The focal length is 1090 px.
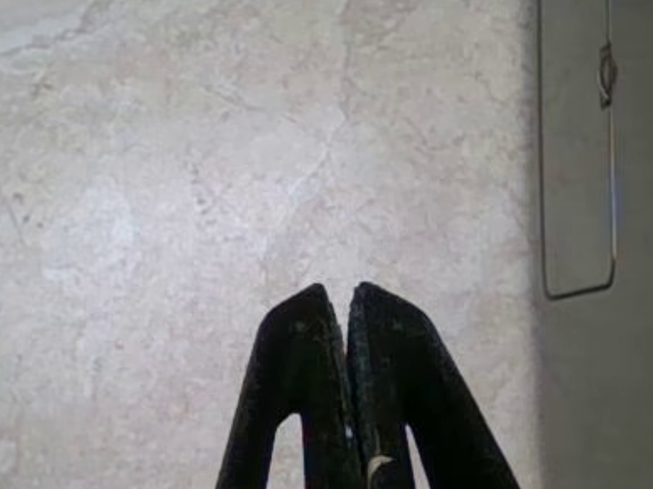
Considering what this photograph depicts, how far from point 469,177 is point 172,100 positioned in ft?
0.516

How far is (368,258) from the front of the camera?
0.570 m

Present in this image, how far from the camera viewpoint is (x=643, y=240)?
394 millimetres

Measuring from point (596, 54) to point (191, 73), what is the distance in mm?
215

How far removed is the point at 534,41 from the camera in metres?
0.582

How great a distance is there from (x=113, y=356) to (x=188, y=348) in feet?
0.127

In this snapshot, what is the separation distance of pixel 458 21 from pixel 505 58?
3.1 centimetres

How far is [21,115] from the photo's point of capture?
1.864 ft

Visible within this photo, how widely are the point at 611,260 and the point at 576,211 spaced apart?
5.2cm

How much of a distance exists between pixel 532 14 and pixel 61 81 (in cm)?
24.4

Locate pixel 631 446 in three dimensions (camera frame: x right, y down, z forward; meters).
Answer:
(0.113, 0.075, 0.408)

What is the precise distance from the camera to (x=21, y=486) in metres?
0.551

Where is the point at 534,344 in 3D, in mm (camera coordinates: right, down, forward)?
(106, 52, 567)

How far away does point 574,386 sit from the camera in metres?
0.489

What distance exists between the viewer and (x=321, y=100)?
575 millimetres

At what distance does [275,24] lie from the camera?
57.8cm

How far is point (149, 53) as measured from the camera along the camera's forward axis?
22.60 inches

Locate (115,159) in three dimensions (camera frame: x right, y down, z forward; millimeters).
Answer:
(-109, -43, 568)
